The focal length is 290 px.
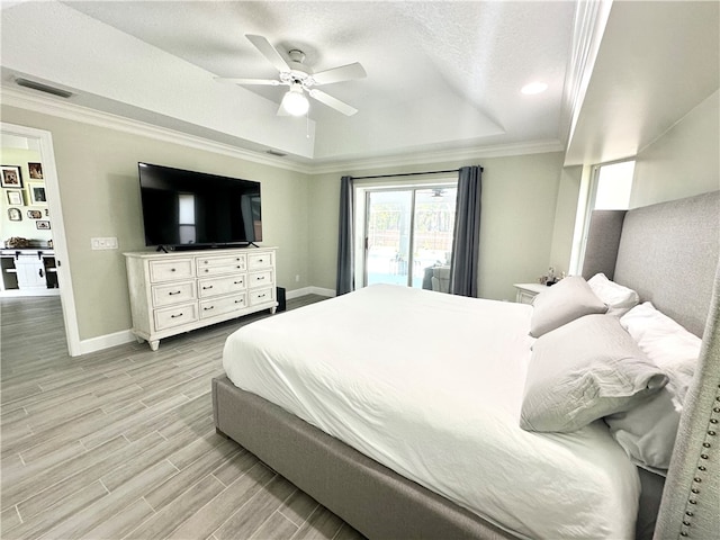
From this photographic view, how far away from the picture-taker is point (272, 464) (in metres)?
1.59

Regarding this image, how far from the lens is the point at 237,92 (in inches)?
136

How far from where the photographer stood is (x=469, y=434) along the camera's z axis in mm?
1015

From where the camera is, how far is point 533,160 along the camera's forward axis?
12.0ft

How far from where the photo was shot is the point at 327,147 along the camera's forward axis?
452 centimetres

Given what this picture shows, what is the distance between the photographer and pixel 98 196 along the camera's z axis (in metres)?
2.99

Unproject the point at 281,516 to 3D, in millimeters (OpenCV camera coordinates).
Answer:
(-384, 1214, 1415)

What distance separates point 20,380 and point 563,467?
3.91 m

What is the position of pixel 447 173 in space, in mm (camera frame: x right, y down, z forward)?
(1271, -1402, 4195)

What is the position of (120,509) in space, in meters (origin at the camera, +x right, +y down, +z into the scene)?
(-1.19, 1.19, 1.43)

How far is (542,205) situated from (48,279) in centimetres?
830

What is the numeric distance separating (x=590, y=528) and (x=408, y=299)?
6.20 ft

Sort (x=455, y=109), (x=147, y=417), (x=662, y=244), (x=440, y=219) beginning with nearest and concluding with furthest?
(x=662, y=244)
(x=147, y=417)
(x=455, y=109)
(x=440, y=219)

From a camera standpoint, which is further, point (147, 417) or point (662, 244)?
point (147, 417)

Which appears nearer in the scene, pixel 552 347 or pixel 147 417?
pixel 552 347

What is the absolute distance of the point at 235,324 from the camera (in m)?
4.01

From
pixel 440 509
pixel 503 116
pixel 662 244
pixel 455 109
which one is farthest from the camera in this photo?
pixel 455 109

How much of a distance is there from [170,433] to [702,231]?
3.18 m

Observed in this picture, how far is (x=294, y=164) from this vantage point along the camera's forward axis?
5121 mm

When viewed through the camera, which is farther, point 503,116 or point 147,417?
point 503,116

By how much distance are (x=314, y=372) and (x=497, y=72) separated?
2.32 metres

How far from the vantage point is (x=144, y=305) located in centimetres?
305

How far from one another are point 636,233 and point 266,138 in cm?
406
